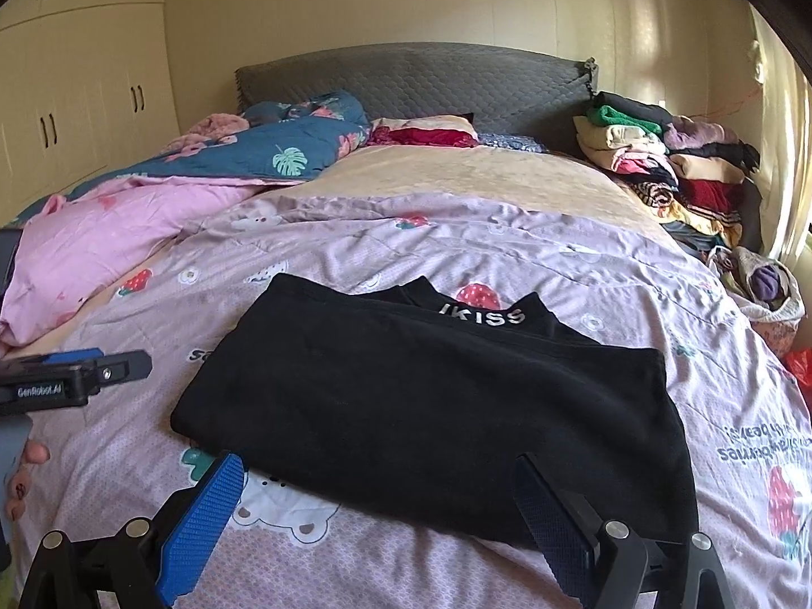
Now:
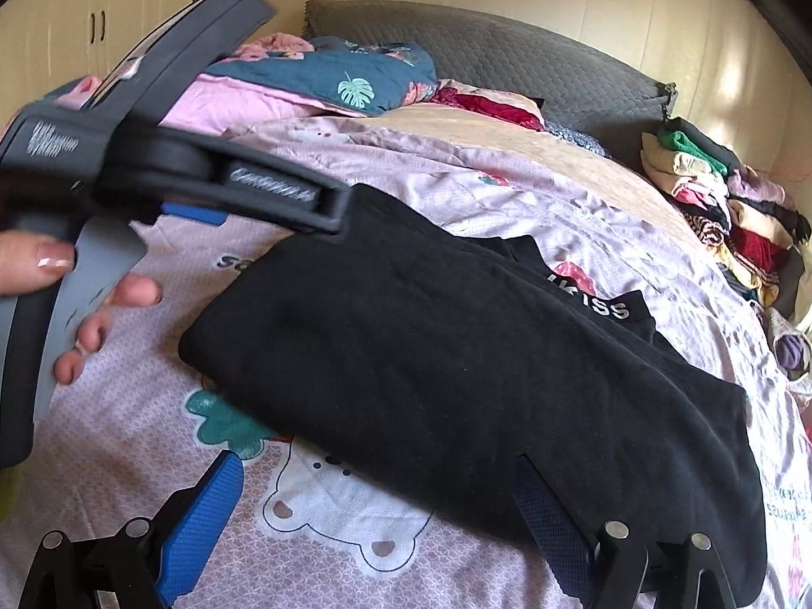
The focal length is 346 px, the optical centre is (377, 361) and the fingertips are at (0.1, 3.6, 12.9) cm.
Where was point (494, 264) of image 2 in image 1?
[383, 313]
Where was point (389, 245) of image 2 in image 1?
[300, 320]
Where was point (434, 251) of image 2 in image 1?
[335, 316]
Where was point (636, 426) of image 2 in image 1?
[499, 414]
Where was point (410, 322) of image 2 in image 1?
[311, 377]
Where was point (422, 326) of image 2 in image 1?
[319, 378]
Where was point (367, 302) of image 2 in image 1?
[283, 369]
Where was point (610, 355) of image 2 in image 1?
[478, 363]
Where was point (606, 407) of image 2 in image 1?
[469, 405]
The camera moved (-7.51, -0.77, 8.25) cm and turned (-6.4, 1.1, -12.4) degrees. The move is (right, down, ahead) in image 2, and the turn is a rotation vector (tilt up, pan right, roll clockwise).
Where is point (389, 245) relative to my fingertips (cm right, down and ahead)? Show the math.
Same point in image 1: (300, 320)
Lens distortion: small
Without the rotation = (300, 320) rotated by (6.4, -1.1, 12.4) degrees = (306, 263)
Shift in x = 306 - 389 = -83 px
Pixels from centre = 306 - 377 = -71 px
Depth = (focal length · move right - pixels from centre · move ahead) / shift = (346 · (-7.51) - (-71) · 8.25) / (-83) = (-2598.46 - (-585.75)) / (-83) = -2012.71 / (-83) = 24.2 cm
Right of the camera ≈ 0.9 cm
Down from the camera ≈ -8.4 cm
From the fingertips = (right, down, depth) - fingertips = (0.9, -8.4, 24.2) - (0.1, 3.6, 12.9) = (0.8, -12.0, 11.3) cm
Would closing now pinch that exact spot? no
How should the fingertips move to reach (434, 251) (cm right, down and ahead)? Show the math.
Same point in image 1: (335, 316)
Lens distortion: small
Without the rotation = (335, 316) rotated by (6.4, -1.1, 12.4) degrees = (342, 267)
Shift in x = 342 - 434 = -92 px
Pixels from centre = 342 - 377 = -35 px
Depth = (focal length · move right - pixels from centre · move ahead) / shift = (346 · (-7.51) - (-35) · 8.25) / (-92) = (-2598.46 - (-288.75)) / (-92) = -2309.71 / (-92) = 25.1 cm
Right of the camera ≈ 4.4 cm
Down from the camera ≈ -8.4 cm
From the fingertips = (right, down, depth) - fingertips = (4.4, -8.4, 25.1) - (0.1, 3.6, 12.9) = (4.3, -12.0, 12.2) cm
Would closing now pinch that exact spot? no
